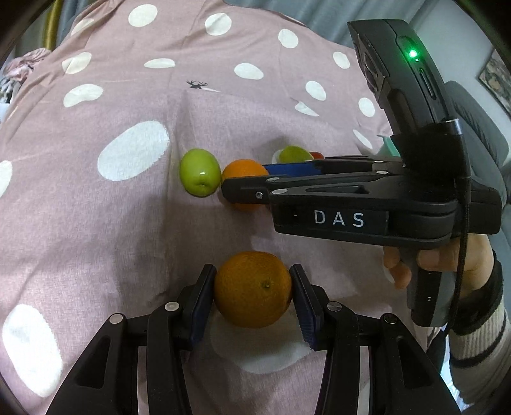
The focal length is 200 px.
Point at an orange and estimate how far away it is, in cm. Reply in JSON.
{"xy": [252, 284], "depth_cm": 9.1}
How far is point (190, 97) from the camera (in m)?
0.197
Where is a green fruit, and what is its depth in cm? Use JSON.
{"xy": [199, 169], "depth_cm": 14.7}
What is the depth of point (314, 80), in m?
0.437
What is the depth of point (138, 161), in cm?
12.9
